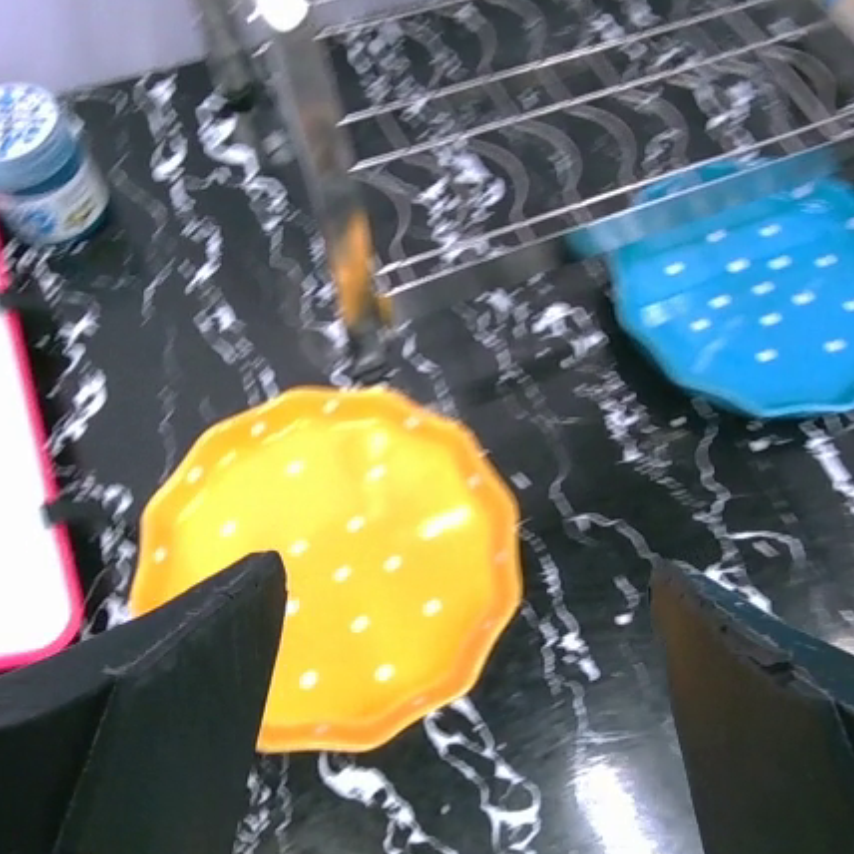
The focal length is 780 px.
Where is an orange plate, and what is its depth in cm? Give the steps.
Position in the image: (384, 507)
Opposite edges: (213, 427), (461, 695)
Span in the image = √((461 − 213)² + (695 − 427)²) = 365 px
Physical span ≈ 19.5 cm
Distance = focal length × physical span ÷ span in the image = 780 × 19.5 ÷ 365 = 41.7 cm
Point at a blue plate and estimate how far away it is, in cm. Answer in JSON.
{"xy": [787, 304], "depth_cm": 48.7}
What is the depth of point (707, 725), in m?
0.118
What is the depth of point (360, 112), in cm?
55.7
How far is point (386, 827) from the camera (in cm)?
36.6
